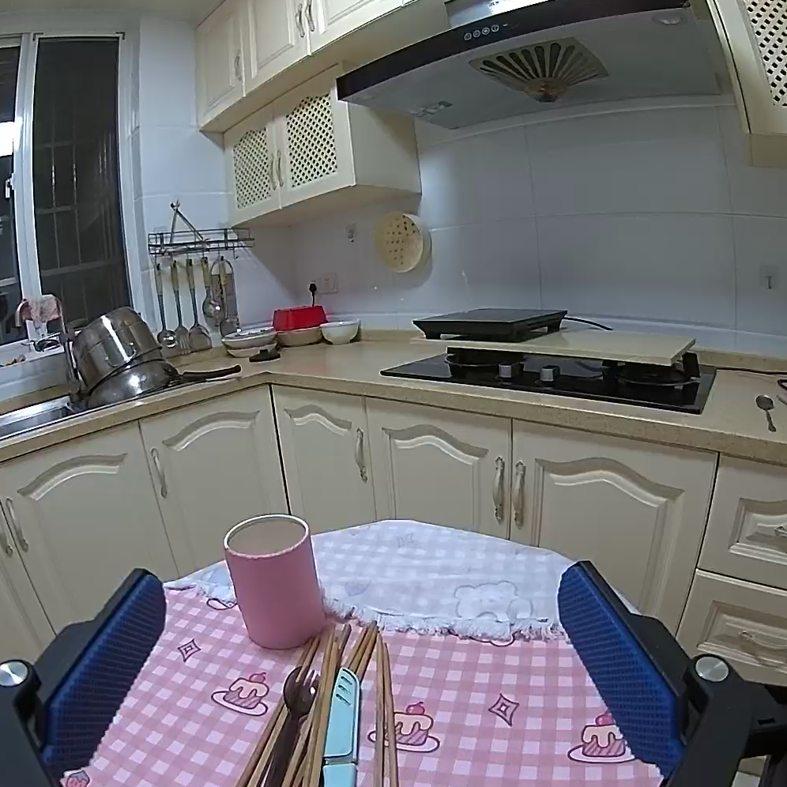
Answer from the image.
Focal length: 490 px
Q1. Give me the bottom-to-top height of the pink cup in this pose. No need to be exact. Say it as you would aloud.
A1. Eleven centimetres

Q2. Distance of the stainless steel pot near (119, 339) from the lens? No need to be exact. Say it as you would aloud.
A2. One hundred thirty-seven centimetres

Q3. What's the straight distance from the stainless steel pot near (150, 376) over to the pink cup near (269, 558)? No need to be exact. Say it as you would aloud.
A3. One hundred fourteen centimetres

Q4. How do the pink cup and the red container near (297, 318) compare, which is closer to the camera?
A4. The pink cup

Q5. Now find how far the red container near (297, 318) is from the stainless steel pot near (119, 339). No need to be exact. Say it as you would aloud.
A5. Seventy-eight centimetres

